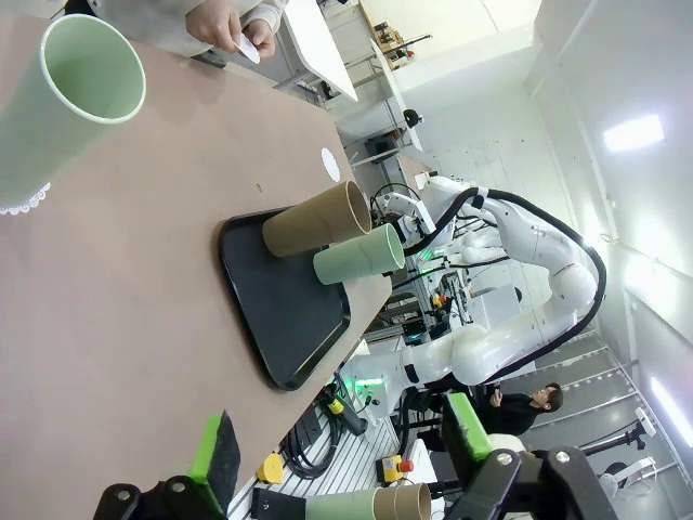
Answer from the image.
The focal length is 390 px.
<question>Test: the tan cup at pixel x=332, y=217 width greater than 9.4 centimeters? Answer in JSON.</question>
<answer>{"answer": false}</answer>
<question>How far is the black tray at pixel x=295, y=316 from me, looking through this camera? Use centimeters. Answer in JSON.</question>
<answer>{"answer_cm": 63.8}</answer>
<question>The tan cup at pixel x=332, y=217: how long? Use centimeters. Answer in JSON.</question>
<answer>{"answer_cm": 16.9}</answer>
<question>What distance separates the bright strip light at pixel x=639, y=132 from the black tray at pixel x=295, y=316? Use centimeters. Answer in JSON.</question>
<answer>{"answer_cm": 329.1}</answer>
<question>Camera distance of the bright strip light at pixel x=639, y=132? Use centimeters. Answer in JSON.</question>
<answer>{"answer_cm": 240.8}</answer>
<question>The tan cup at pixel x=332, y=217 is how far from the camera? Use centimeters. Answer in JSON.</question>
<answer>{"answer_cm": 55.2}</answer>
